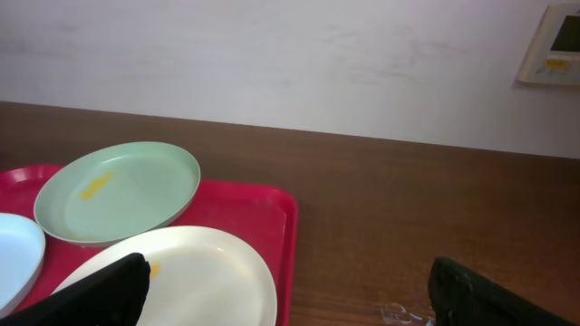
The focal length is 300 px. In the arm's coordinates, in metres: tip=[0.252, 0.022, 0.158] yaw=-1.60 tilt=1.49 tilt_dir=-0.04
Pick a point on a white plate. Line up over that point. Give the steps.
White plate: pixel (21, 231)
Where the gripper would land: below the picture
Error right in the picture ≈ -0.279 m
Error up in the picture ≈ 0.170 m
Picture right, in the arm's axes = (cos(yaw), sin(yaw)) = (cos(-1.60), sin(-1.60)) = (-0.029, -1.000)
Picture up, in the arm's axes = (-sin(yaw), cos(yaw)) = (1.000, -0.029)
Move = error right * picture right + error up * picture up = -0.279 * (-0.029, -1.000) + 0.170 * (1.000, -0.029) = (0.178, 0.274) m
Target = tip + move = (0.252, 0.022) + (0.178, 0.274) = (0.430, 0.296) m
Length of the move = sqrt(0.178^2 + 0.274^2) = 0.327 m
Lined up to begin with (within 0.02 m)? 0.327 >= 0.02, so no
